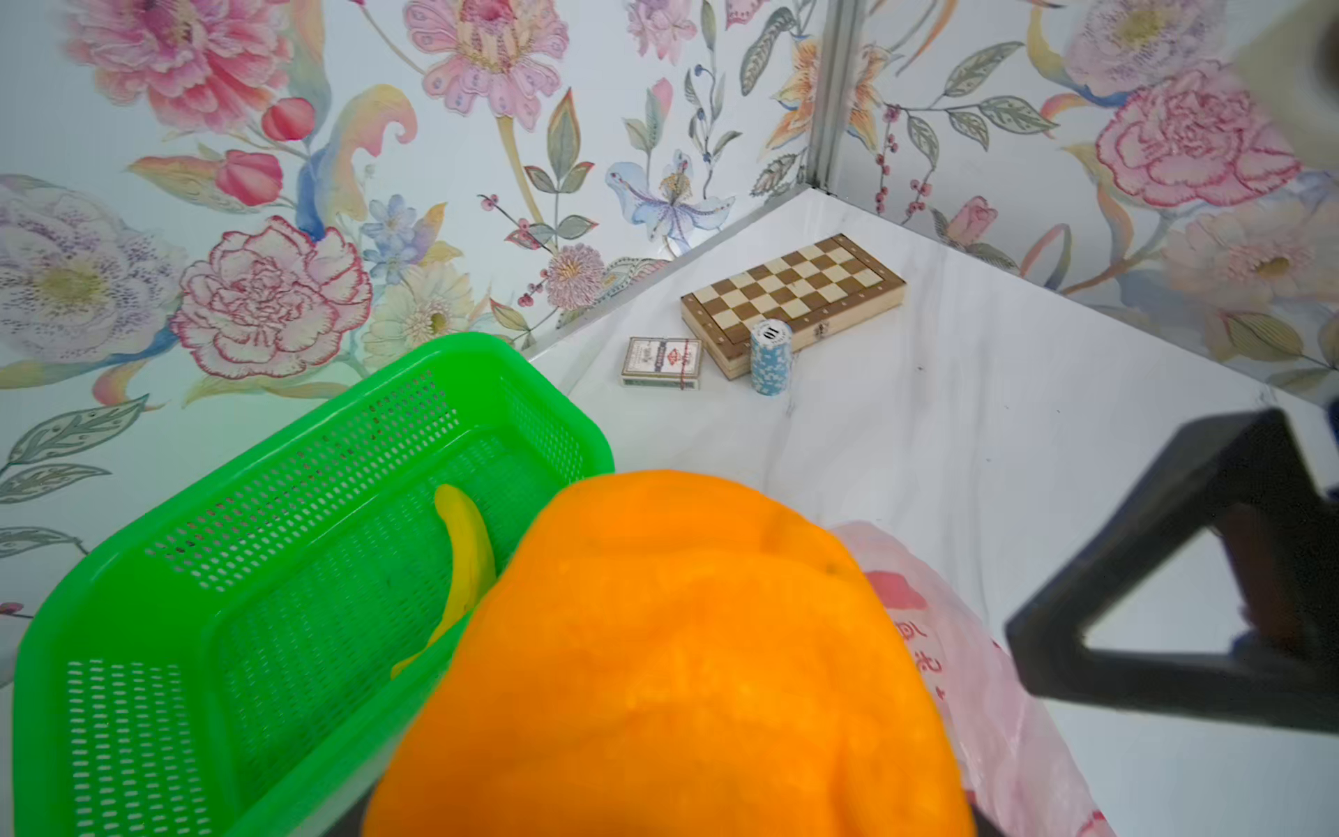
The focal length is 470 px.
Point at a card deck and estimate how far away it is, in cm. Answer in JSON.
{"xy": [661, 363], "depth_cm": 52.8}
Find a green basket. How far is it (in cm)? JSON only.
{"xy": [253, 464], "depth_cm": 39.3}
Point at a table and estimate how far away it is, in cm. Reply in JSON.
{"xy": [978, 434], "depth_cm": 45.6}
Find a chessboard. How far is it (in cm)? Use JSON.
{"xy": [793, 293], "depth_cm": 55.8}
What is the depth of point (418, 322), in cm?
51.9
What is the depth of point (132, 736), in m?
0.31
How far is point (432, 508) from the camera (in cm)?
45.8
